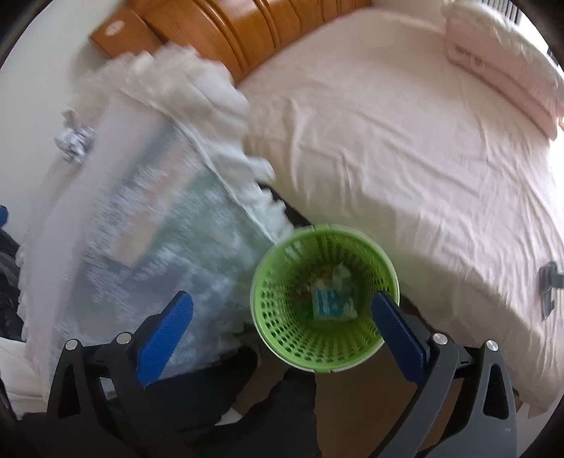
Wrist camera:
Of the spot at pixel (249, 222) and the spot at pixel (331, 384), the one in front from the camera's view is the spot at pixel (249, 222).
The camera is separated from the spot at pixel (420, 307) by 433 millimeters.
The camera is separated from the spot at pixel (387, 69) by 510 millimeters.
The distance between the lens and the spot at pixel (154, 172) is 189 millimeters.
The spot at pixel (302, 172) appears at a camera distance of 480 millimeters.
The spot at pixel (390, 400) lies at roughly 653 millimeters from the camera.
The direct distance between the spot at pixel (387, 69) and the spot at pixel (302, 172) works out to 514 millimeters.
